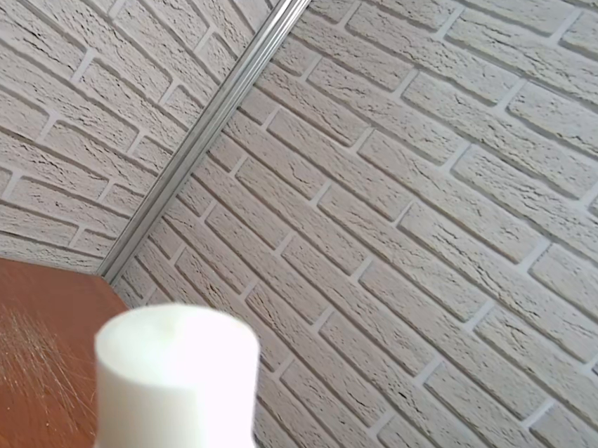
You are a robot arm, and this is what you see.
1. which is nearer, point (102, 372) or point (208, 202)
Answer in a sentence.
Comparing how far point (102, 372) and point (208, 202) are from the camera, the nearer is point (102, 372).
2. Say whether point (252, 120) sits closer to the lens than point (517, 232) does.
No.
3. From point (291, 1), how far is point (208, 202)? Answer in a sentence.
The 3D distance between point (291, 1) and point (208, 202) comes to 344mm.
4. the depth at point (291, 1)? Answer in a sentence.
Point (291, 1) appears at a camera distance of 850mm.
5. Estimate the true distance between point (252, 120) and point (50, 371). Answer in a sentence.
Point (50, 371) lies at a distance from point (252, 120) of about 526mm.
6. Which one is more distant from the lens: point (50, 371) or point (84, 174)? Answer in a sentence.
Ranking point (50, 371) and point (84, 174) by depth, the farther comes out as point (84, 174).
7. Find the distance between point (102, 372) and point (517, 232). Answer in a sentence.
A string stretched from point (102, 372) to point (517, 232) would measure 704mm.
